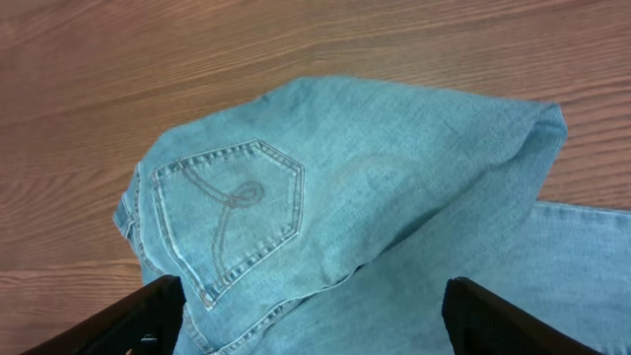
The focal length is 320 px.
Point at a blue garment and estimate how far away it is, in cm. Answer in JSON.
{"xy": [376, 176], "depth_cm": 25.8}
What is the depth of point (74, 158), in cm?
43.3
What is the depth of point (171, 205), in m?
0.302
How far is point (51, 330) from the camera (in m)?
0.417
